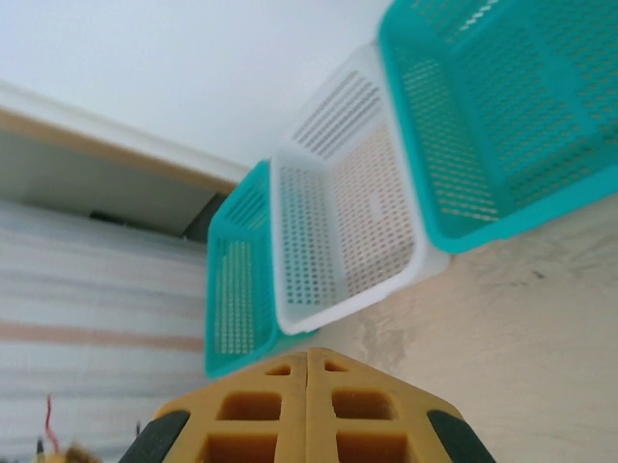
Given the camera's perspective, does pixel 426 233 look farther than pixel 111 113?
No

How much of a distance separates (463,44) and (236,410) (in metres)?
0.55

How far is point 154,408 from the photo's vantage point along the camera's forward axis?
2.773ft

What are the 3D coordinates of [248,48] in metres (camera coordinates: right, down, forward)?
(-0.092, -0.286, 0.600)

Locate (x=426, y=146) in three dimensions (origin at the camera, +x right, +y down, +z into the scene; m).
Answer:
(0.128, -0.089, 0.406)

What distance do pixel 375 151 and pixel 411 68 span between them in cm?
14.9

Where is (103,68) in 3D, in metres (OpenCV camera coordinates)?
(-0.330, -0.262, 0.614)

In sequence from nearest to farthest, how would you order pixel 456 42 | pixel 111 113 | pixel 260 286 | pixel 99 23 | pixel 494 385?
pixel 494 385
pixel 456 42
pixel 99 23
pixel 111 113
pixel 260 286

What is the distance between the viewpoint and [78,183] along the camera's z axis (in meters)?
3.03

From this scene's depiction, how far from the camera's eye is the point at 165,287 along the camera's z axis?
0.97 meters

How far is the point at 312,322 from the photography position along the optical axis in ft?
1.53

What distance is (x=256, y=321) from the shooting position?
78.4cm

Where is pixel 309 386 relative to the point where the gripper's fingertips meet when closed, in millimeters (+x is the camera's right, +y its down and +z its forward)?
(0, -4, -22)

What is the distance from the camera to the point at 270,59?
0.62 metres

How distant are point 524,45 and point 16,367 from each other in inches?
39.13

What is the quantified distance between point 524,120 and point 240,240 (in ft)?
2.04

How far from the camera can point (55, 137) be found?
734 mm

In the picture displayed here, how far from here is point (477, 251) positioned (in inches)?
16.68

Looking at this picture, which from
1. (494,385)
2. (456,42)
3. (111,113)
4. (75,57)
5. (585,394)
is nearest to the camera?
(585,394)

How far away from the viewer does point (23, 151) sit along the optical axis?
2623 millimetres

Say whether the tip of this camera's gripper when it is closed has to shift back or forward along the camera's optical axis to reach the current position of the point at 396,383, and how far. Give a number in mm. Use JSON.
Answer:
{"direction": "back", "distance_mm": 20}

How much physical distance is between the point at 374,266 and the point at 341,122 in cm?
24.5

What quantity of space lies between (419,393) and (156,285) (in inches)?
38.86

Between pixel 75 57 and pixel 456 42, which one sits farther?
pixel 75 57

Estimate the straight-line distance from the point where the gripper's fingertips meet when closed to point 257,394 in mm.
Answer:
24

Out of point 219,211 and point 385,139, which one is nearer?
point 385,139

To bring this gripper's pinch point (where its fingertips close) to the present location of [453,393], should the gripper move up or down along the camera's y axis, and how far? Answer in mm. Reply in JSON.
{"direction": "down", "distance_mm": 144}
